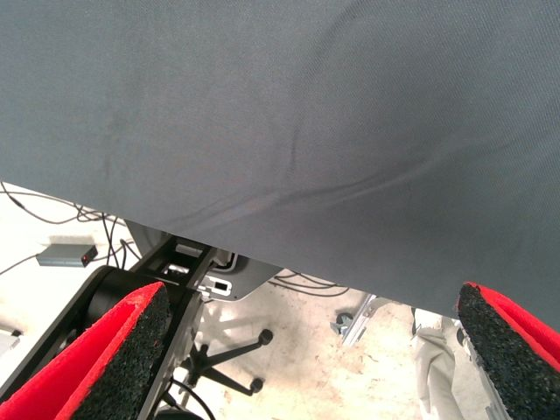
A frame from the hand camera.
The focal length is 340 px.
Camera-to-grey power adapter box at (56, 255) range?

1435mm

